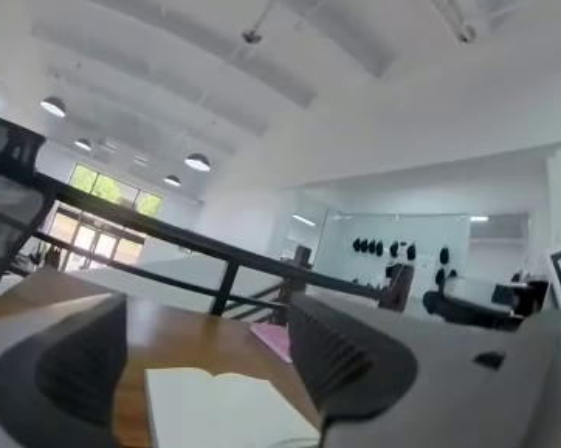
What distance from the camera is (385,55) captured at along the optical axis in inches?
98.55

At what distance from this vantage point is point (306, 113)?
12.943 feet

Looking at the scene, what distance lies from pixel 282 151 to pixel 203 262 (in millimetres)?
2690

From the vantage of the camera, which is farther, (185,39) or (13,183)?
(185,39)

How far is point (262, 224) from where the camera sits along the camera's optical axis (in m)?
4.405

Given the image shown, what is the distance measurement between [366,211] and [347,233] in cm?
59.2

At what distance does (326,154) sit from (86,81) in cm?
514.2

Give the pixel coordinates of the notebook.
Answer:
[222,411]

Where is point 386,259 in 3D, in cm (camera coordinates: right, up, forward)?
(189.1, -65.1, 429.3)

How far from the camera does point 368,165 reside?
2681mm

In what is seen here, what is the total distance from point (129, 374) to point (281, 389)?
13.62 inches

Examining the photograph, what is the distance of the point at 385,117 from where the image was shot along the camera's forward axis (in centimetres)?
259.8

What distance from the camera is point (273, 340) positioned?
809 millimetres

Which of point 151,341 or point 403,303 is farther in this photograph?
point 403,303

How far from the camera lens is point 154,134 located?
16.072 feet

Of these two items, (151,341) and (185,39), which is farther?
(185,39)

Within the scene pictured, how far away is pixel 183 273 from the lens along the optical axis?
7.217 ft

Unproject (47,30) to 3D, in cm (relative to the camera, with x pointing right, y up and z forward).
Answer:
(-402.3, 352.0, 190.9)
